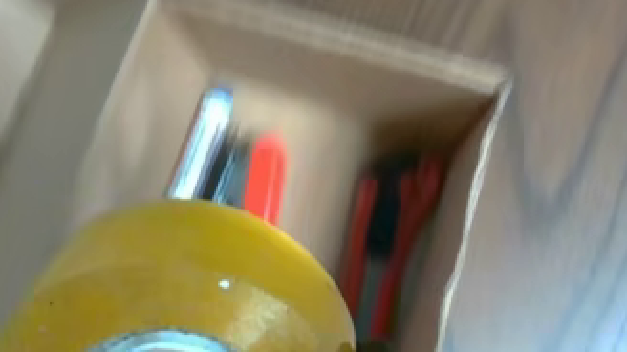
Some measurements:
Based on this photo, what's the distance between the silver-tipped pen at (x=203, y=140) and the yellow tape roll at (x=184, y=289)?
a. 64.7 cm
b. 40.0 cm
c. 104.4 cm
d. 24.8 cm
d. 24.8 cm
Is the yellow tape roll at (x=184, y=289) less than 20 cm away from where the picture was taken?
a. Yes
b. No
a. Yes
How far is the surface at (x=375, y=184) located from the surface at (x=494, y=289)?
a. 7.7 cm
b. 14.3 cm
a. 7.7 cm
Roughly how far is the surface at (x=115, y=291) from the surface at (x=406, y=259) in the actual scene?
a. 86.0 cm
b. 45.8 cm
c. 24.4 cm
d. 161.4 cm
c. 24.4 cm
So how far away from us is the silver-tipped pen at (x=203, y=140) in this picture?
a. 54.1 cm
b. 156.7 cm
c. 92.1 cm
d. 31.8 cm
d. 31.8 cm
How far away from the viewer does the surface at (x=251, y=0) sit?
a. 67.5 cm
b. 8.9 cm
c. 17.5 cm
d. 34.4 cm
d. 34.4 cm
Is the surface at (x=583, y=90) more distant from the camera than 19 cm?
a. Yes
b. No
a. Yes
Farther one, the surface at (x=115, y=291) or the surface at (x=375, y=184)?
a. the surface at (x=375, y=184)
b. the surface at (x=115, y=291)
a. the surface at (x=375, y=184)
